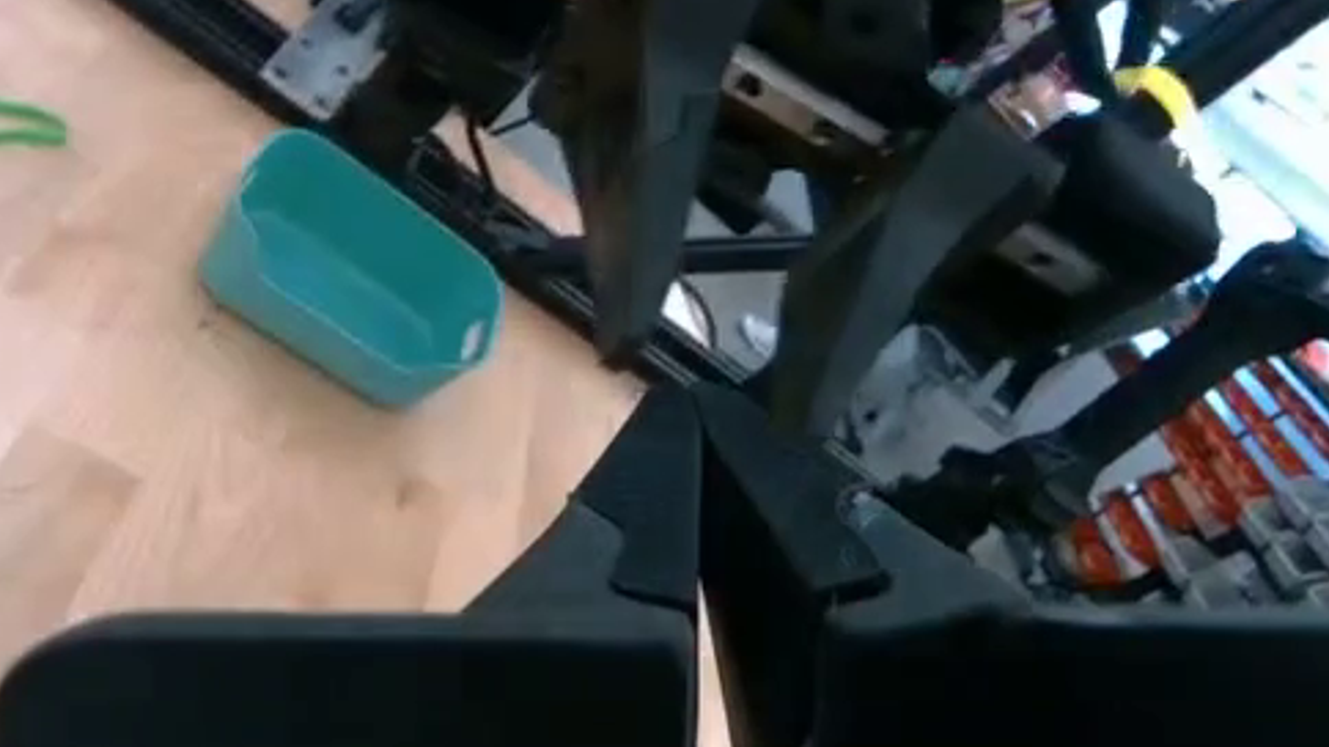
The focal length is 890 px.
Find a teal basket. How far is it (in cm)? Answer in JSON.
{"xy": [347, 273], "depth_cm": 52.7}
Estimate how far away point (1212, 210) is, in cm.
18.9
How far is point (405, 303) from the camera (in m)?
0.540
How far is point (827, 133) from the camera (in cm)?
19.7
